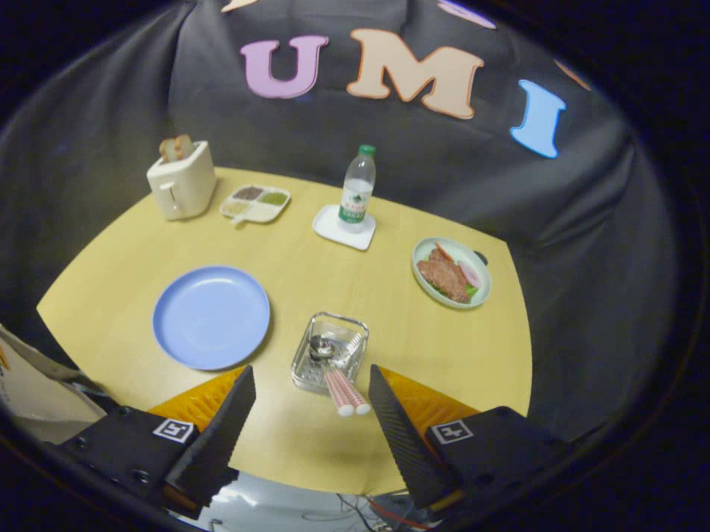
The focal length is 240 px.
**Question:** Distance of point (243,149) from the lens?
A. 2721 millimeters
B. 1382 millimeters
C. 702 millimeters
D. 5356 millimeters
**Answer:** C

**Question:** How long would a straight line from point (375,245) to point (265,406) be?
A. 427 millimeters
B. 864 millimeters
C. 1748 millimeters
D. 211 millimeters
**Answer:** A

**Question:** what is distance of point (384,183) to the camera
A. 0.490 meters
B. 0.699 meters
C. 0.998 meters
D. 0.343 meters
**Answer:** B

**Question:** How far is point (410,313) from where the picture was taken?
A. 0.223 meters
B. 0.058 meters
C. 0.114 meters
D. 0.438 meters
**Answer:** D

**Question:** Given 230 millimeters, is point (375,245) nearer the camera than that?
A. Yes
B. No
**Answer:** B

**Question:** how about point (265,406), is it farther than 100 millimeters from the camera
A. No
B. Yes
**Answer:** B

